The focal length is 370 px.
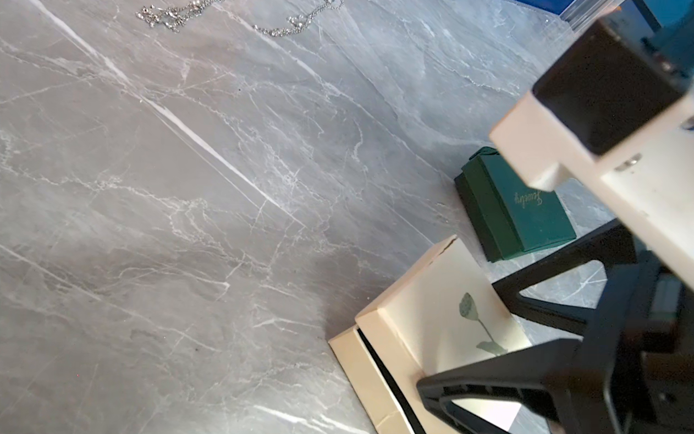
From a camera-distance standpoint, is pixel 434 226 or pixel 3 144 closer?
pixel 3 144

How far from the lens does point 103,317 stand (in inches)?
6.84

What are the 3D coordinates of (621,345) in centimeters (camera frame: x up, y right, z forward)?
(-3.7, 8.3, 12.0)

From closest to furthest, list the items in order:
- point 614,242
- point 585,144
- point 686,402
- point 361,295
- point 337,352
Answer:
point 686,402 < point 585,144 < point 614,242 < point 337,352 < point 361,295

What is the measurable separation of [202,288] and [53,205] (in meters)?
0.089

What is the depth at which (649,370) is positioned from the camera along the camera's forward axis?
0.111 metres

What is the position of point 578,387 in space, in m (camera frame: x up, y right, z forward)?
(-0.046, 0.066, 0.111)

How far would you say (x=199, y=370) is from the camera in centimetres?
18.7

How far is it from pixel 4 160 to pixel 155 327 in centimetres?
11.6

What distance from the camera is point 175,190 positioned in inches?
8.76

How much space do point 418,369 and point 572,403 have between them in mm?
78

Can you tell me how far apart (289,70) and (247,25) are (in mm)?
50

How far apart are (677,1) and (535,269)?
68.3cm

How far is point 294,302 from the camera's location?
231 millimetres

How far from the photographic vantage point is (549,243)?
13.07 inches

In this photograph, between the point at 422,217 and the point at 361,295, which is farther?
the point at 422,217

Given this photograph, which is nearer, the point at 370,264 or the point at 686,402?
the point at 686,402

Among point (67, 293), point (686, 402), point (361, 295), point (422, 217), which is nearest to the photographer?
point (686, 402)

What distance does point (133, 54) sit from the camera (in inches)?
9.81

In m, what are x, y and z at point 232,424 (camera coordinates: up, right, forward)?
(-0.103, -0.061, 0.184)

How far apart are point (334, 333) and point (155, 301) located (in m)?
0.110

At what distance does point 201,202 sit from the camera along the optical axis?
0.747 feet

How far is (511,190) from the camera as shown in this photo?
1.106 feet
